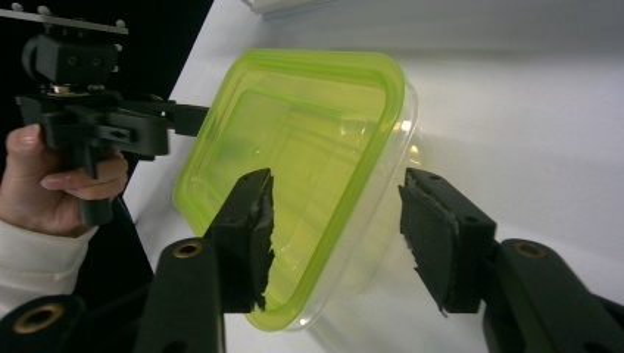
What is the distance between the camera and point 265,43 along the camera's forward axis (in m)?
0.293

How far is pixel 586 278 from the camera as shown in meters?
0.096

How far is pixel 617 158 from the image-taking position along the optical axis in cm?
9.9

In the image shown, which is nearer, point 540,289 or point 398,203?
point 540,289

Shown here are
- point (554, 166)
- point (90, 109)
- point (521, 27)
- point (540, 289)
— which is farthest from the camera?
point (90, 109)

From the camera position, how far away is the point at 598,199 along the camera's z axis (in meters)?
0.099

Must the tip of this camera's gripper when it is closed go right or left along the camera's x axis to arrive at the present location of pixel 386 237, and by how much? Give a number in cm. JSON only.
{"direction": "right", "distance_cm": 2.6}

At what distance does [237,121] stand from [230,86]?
2.5 cm

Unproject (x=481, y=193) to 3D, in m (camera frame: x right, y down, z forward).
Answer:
(0.067, 0.007, 0.124)

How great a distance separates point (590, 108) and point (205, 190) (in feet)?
0.632

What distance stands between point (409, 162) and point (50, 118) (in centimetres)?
21.2

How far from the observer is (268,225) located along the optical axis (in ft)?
0.286

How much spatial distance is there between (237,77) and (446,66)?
0.401ft

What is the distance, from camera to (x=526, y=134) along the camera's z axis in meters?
0.119

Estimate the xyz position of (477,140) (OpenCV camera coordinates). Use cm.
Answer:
(6.9, -1.5, 13.2)

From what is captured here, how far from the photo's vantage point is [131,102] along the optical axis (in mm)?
252

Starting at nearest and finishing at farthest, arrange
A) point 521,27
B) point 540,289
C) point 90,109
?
point 540,289
point 521,27
point 90,109

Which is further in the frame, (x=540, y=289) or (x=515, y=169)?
(x=515, y=169)

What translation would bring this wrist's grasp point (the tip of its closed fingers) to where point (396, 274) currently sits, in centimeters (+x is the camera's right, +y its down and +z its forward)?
(2.8, 3.6, 2.7)

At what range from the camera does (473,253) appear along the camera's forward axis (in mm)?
70

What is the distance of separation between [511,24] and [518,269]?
0.395 feet

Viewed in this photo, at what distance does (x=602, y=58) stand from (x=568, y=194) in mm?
49

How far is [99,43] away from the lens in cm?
25.4

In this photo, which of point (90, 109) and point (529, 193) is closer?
point (529, 193)

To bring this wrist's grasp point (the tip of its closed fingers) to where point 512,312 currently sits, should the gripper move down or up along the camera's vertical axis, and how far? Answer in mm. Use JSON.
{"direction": "down", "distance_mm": 19}

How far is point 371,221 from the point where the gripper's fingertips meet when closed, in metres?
0.051

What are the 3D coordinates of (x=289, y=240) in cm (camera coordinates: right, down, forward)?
(-1.3, 3.9, 19.2)
